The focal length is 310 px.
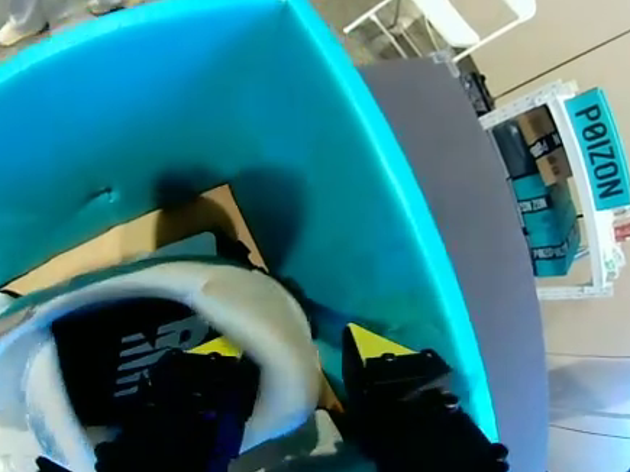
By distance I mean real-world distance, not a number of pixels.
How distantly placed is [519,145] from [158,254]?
1.200 meters

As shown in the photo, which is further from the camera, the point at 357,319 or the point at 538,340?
the point at 538,340

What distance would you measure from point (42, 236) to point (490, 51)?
211.7 centimetres

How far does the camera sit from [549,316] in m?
1.374

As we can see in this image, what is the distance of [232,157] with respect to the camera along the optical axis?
5.85 inches

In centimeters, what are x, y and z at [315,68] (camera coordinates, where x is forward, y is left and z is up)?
(7.0, 0.0, 4.3)

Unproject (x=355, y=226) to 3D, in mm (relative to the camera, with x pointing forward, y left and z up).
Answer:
(89, -12, 3)

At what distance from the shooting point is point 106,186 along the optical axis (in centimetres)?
10.4

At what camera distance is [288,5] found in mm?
64

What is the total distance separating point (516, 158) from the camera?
0.960 meters

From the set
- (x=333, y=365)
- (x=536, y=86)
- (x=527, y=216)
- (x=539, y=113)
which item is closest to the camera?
(x=333, y=365)

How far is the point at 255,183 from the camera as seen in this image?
14.1 centimetres

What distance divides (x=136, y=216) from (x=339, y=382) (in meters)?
0.165

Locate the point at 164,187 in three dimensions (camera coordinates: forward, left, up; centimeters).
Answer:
(14.1, 7.7, 2.4)

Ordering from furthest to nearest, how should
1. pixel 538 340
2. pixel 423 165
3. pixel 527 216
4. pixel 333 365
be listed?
pixel 527 216
pixel 538 340
pixel 423 165
pixel 333 365

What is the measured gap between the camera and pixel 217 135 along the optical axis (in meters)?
0.119

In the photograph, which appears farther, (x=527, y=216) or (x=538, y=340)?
(x=527, y=216)

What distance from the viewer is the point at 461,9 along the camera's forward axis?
1.435m

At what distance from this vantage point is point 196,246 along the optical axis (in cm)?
17.2

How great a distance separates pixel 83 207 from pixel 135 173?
0.103 feet

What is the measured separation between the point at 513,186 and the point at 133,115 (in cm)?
127.6

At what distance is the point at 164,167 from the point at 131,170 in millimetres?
17
